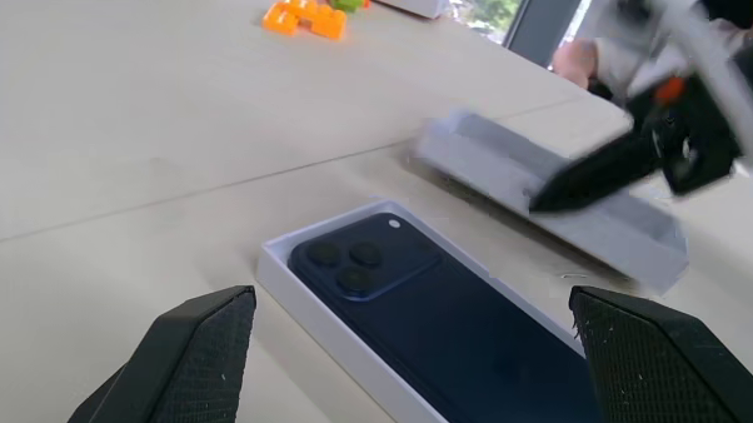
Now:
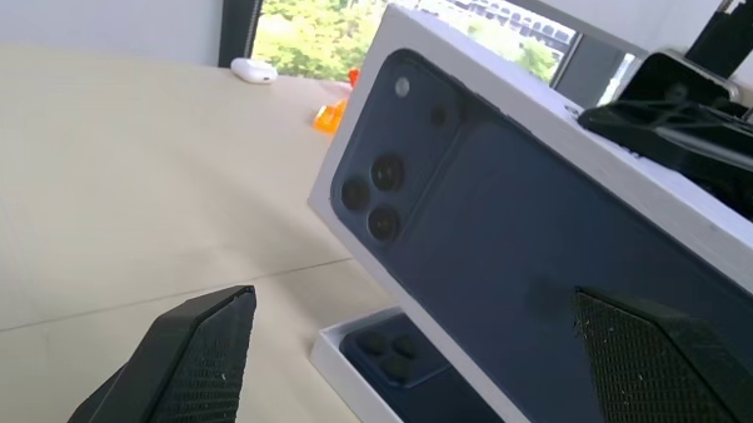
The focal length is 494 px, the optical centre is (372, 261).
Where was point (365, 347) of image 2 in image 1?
[316, 259]
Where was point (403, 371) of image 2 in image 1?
[361, 282]
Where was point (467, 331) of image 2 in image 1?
moved
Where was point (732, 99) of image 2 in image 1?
out of view
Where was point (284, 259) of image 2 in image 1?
[225, 170]
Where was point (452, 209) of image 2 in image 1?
moved
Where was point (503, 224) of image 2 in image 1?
moved
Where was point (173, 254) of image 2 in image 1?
[89, 172]
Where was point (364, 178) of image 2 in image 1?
moved
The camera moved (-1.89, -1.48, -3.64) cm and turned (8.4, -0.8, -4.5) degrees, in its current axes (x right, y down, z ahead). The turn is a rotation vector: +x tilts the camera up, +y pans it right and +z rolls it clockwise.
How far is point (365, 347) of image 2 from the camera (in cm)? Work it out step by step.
Match in image 1: (316, 259)
Lens distortion: small
Without the rotation = (316, 259) rotated by (-8.4, 0.8, 4.5) degrees = (320, 328)
Disparity in x = 320 − 365 = -45 px
Pixels from centre = 320 − 372 = -52 px
Depth = (focal length × move right − pixels from centre × move ahead) ÷ disparity = (494 × (-1.89) − (-52) × (-3.64)) ÷ (-45) = (-933.66 − 189.28) ÷ (-45) = -1122.94 ÷ (-45) = 25.0 cm
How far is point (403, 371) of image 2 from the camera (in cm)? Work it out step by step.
Match in image 1: (361, 282)
Lens distortion: small
Without the rotation = (361, 282) rotated by (-8.4, 0.8, 4.5) degrees = (363, 355)
Disparity in x = 363 − 403 = -40 px
Pixels from centre = 363 − 372 = -9 px
Depth = (focal length × move right − pixels from centre × move ahead) ÷ disparity = (494 × (-1.89) − (-9) × (-3.64)) ÷ (-40) = (-933.66 − 32.76) ÷ (-40) = -966.42 ÷ (-40) = 24.2 cm
